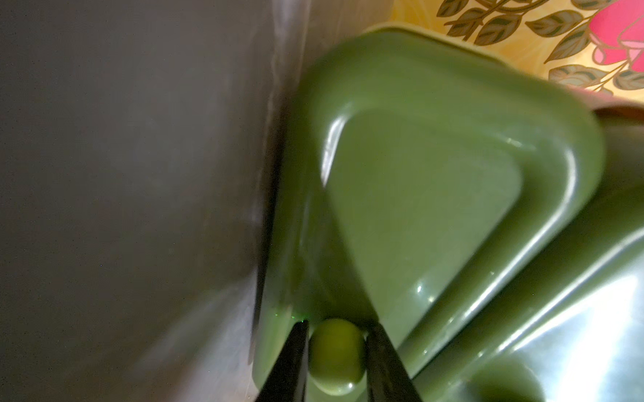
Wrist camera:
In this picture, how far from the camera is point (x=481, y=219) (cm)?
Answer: Point (x=481, y=219) sits about 6 cm away.
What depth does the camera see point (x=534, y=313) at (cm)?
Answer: I'd estimate 7 cm.
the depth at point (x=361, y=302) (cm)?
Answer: Somewhere near 9 cm.
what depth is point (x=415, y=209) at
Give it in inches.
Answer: Point (x=415, y=209) sits about 3 in away.
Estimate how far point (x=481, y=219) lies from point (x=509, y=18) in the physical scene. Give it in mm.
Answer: I get 272 mm.
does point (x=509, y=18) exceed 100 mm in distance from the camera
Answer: Yes
